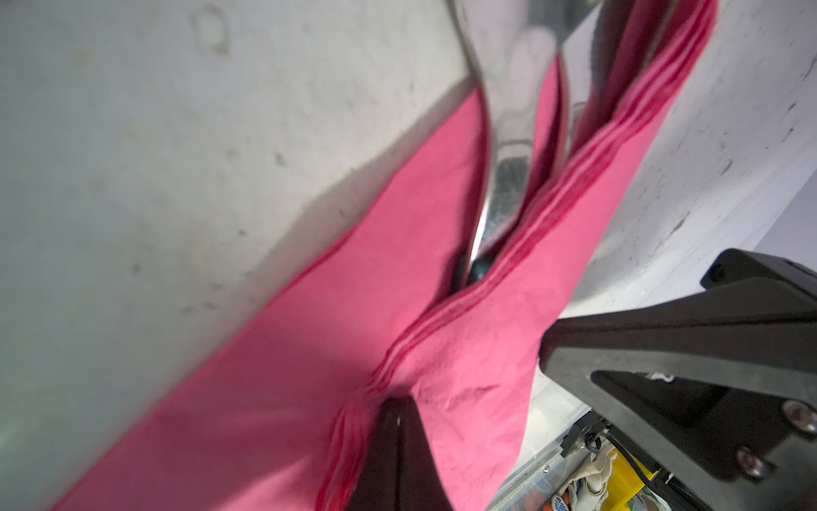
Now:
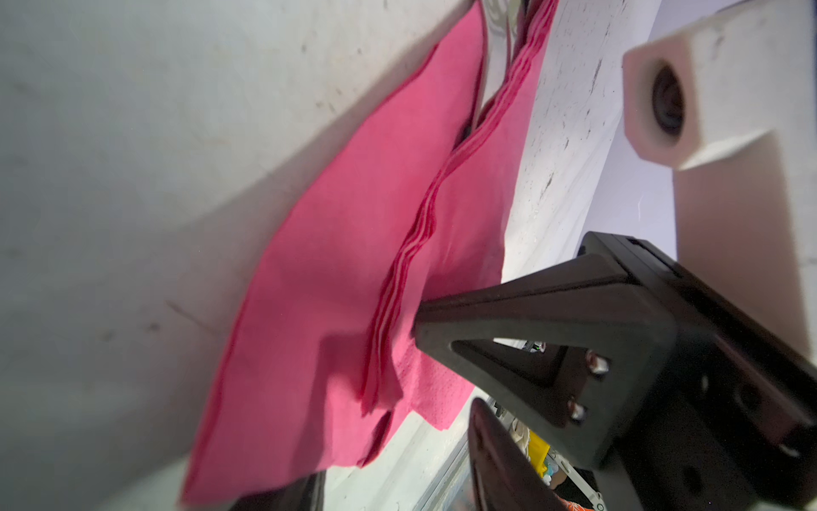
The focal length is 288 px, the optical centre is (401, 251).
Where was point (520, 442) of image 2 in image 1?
[595, 476]
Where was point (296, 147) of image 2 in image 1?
[164, 357]
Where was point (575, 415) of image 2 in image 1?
moved
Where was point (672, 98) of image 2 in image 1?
moved
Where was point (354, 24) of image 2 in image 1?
[222, 207]
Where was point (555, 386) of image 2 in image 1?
moved
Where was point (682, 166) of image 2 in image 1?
out of view
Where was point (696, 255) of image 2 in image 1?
out of view
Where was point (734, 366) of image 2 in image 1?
out of view
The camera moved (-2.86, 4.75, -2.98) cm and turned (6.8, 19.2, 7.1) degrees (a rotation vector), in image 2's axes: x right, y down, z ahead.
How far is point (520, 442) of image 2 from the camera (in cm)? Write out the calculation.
In image 1: (595, 476)
Lens distortion: small, but non-square pixels can throw off triangulation
Estimated depth ≈ 63.1 cm
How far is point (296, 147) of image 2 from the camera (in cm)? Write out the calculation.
In image 1: (164, 357)
Lens distortion: small
Corrected for the turn = (164, 357) rotated by (-6.8, -19.2, -7.1) degrees = (-76, 518)
Parallax in x = -76 − 296 = -372 px
Pixels from centre = -76 − 401 = -477 px
Depth = (focal length × move right − pixels from centre × move ahead) ÷ parallax = (288 × (-2.86) − (-477) × (-2.98)) ÷ (-372) = (-823.68 − 1421.46) ÷ (-372) = -2245.14 ÷ (-372) = 6.0 cm
